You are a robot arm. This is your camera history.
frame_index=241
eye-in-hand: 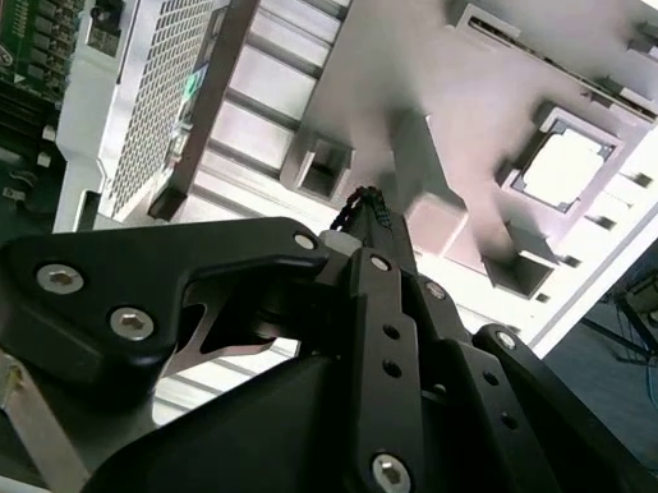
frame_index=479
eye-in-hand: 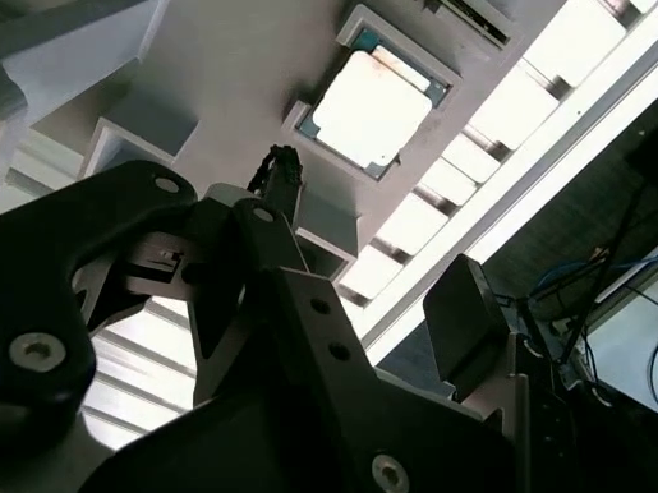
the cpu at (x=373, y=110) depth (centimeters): 22.6
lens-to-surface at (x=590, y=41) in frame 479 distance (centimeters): 22.9
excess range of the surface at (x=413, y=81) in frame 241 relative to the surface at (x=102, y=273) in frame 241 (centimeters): 25.3
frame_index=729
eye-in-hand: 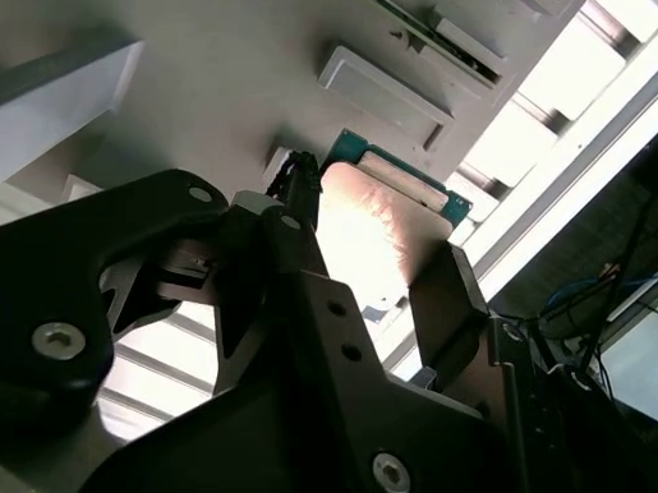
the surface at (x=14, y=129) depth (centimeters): 13.9
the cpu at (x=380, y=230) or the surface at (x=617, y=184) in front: cpu at (x=380, y=230)
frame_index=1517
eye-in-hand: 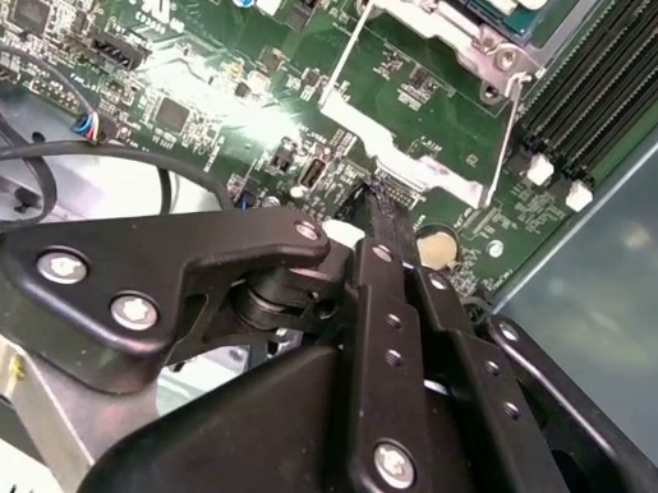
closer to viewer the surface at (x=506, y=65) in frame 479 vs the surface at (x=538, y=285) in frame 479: surface at (x=506, y=65) in frame 479
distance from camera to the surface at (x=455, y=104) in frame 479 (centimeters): 23.8
